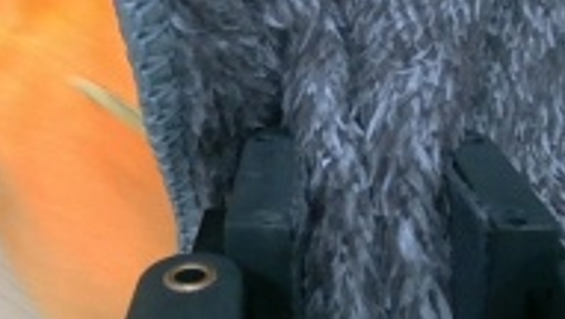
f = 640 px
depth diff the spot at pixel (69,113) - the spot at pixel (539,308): 42 mm
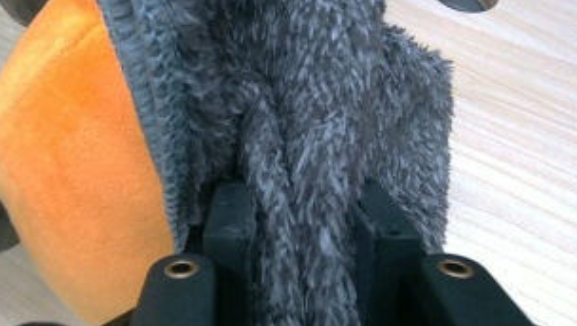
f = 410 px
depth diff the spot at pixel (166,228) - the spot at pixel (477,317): 39 mm
